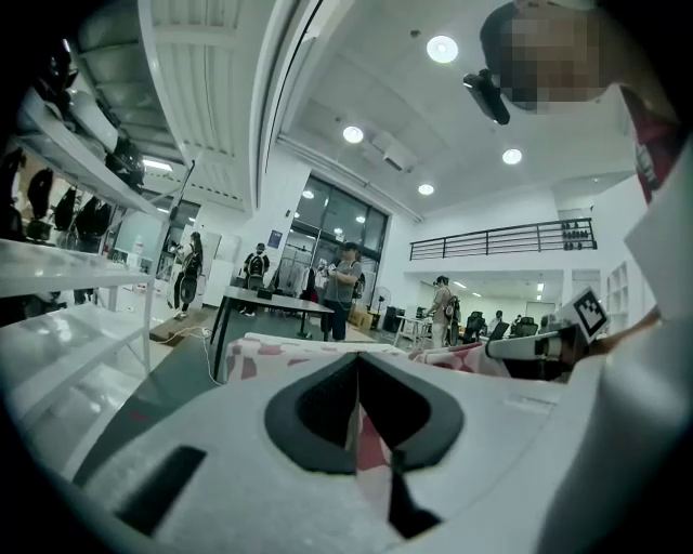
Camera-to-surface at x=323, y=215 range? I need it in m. approx. 5.24m
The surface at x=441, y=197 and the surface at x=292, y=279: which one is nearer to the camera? the surface at x=292, y=279
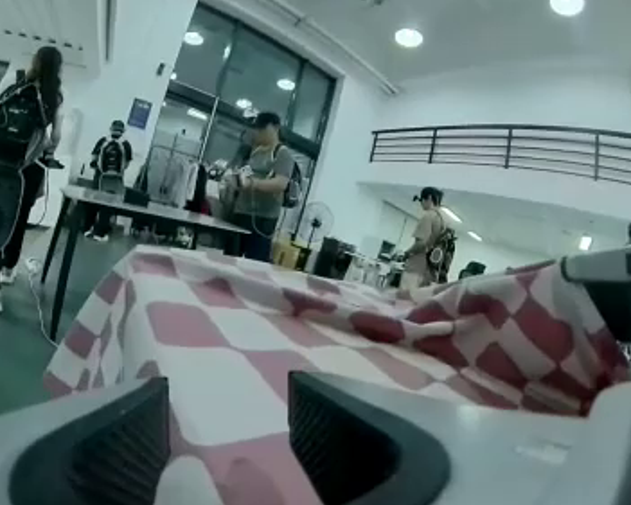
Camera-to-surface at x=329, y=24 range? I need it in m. approx. 4.97m
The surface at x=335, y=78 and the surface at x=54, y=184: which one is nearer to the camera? the surface at x=54, y=184
